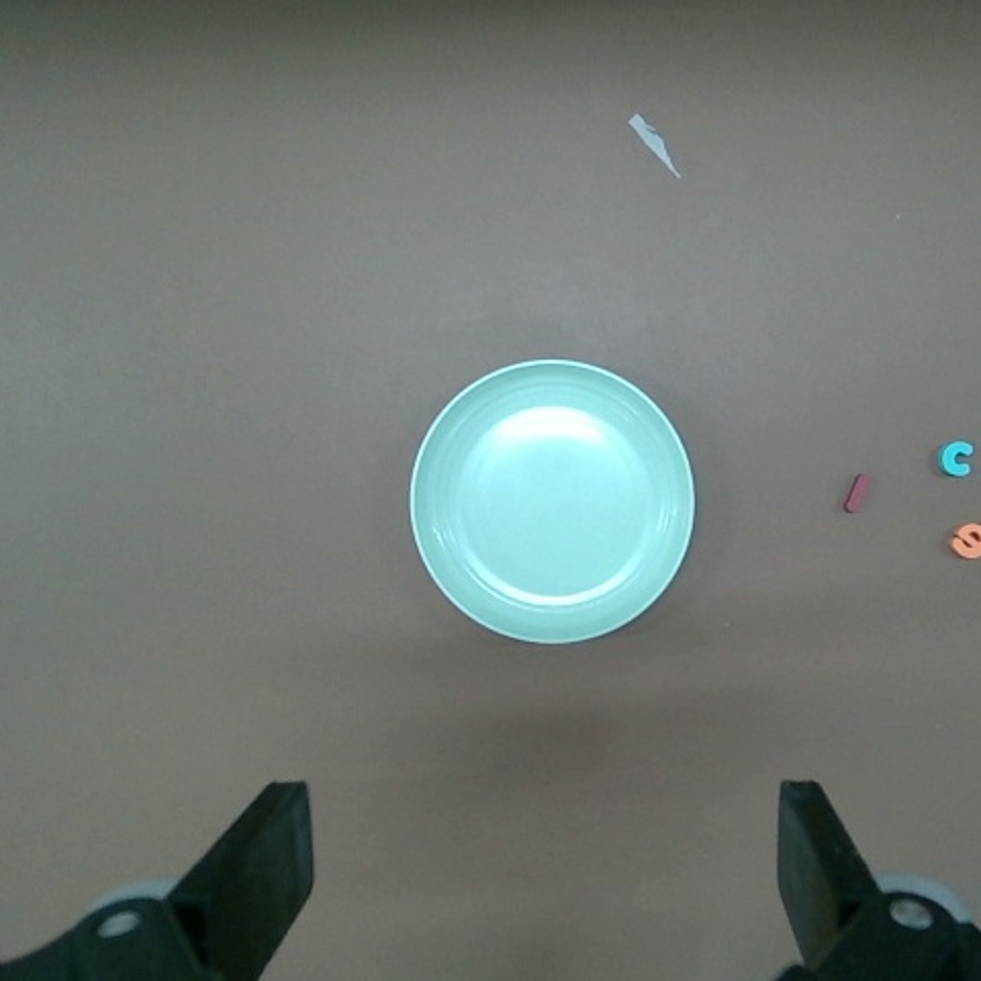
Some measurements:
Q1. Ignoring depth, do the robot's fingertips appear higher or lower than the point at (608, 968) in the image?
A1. higher

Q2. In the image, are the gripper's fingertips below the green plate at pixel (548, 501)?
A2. yes

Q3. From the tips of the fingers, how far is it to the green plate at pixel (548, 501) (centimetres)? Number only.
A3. 41.0

